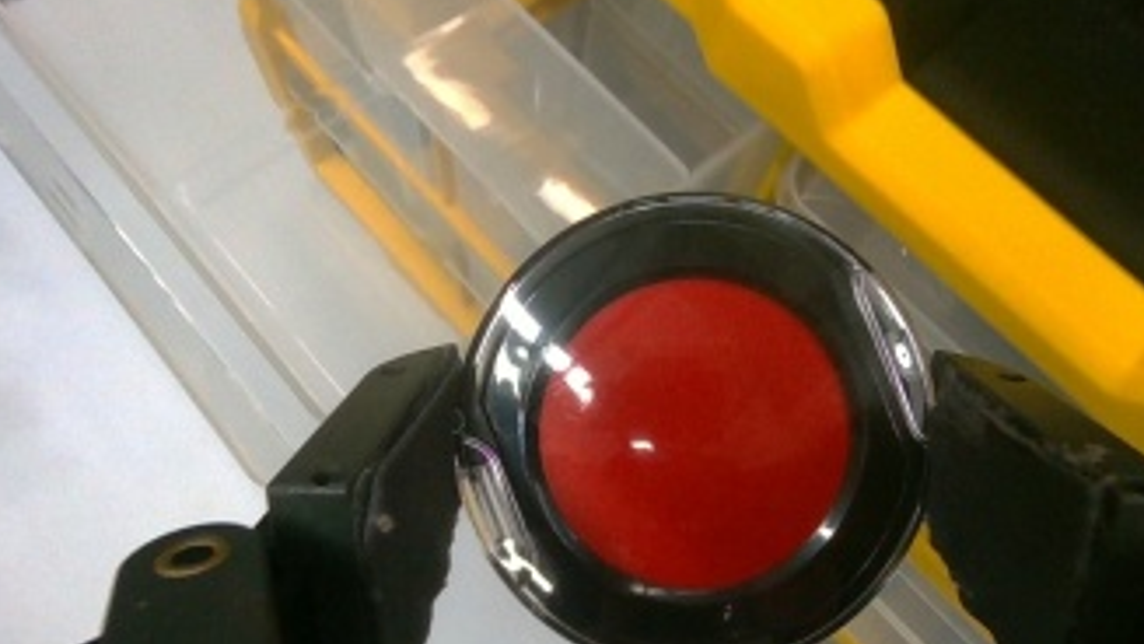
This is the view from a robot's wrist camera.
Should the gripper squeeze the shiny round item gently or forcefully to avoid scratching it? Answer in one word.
Gently

How wide does the red-centred round disc near (694, 435) measure in cm?
about 3.4 centimeters

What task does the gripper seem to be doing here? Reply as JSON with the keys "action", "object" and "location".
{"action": "holding", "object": "round black-rimmed item with a red centre", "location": "above a clear and yellow plastic organizer"}

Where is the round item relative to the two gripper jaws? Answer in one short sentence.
The round item is between the two gripper jaws.

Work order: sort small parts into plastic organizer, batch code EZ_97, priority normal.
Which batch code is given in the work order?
Batch code EZ_97

